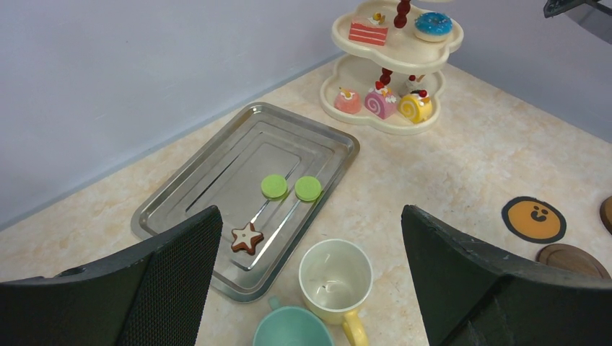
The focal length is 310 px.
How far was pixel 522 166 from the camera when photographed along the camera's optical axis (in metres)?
0.55

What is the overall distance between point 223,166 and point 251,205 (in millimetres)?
106

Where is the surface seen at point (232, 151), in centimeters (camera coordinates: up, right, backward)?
(4.0, -14.9, -58.9)

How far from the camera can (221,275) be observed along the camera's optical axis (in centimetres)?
44.0

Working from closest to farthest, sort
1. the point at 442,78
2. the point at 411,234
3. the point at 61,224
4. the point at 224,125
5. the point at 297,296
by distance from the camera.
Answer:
the point at 411,234 → the point at 297,296 → the point at 61,224 → the point at 224,125 → the point at 442,78

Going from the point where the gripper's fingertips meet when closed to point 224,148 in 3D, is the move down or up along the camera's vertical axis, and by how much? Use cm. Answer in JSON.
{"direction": "up", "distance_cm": 6.7}

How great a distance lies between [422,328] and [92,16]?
62.2 cm

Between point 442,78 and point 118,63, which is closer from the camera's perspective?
point 118,63

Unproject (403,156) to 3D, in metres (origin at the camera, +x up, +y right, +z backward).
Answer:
(0.031, 0.169, -0.569)

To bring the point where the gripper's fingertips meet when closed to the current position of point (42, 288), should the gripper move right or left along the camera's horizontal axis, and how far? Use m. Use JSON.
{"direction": "left", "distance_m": 0.044}

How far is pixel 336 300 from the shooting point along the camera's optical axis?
407 mm

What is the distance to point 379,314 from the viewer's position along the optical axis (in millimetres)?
404

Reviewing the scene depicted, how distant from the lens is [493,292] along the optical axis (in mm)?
75

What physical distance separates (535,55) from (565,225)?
14.78 inches

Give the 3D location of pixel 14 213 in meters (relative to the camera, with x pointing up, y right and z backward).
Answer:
(-0.069, -0.506, -0.525)

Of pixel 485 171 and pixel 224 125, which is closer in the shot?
pixel 485 171

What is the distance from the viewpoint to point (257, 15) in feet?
1.99

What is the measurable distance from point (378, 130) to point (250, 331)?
41.3cm

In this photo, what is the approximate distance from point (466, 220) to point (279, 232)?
0.29 metres

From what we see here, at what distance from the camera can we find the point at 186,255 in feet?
0.35

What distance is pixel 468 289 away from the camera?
8.6cm

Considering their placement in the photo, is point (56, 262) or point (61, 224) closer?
point (56, 262)

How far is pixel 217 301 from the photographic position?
0.42m

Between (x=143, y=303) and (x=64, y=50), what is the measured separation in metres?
0.52

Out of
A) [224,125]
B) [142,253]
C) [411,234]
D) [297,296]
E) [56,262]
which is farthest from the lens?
[224,125]

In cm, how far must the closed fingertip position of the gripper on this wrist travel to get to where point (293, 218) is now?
35.1

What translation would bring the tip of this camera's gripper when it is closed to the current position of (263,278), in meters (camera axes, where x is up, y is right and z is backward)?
(-0.128, -0.066, -0.285)
